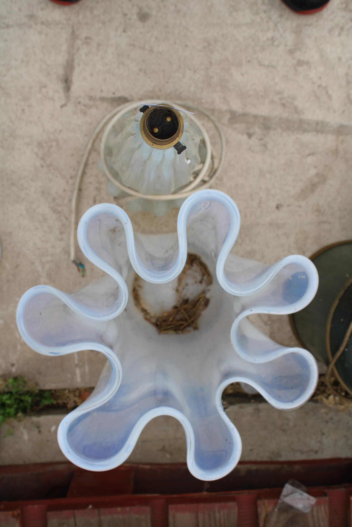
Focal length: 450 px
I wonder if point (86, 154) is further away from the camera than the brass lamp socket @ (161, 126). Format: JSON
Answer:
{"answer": true}
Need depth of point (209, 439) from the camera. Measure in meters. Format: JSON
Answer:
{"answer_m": 0.350}
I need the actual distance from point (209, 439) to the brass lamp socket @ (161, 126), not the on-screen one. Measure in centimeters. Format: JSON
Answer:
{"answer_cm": 24.0}
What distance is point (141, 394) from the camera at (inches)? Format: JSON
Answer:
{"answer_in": 14.1}
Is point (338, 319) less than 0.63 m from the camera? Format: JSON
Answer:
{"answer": true}
